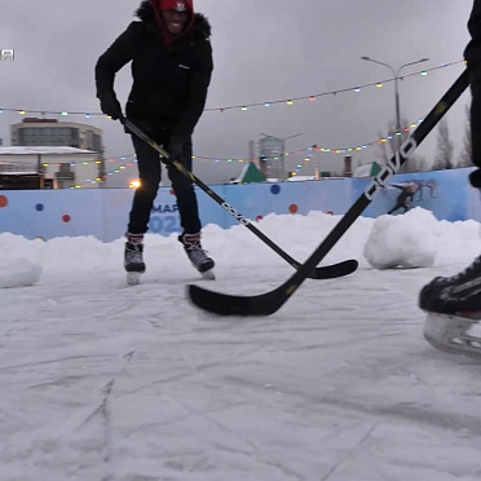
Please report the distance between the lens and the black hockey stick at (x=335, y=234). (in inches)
74.1 inches
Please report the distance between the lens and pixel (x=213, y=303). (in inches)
79.9 inches
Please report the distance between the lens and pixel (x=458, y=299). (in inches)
61.3 inches
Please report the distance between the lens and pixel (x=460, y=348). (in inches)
62.4 inches
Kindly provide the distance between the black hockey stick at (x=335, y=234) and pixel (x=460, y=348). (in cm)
44.6 centimetres
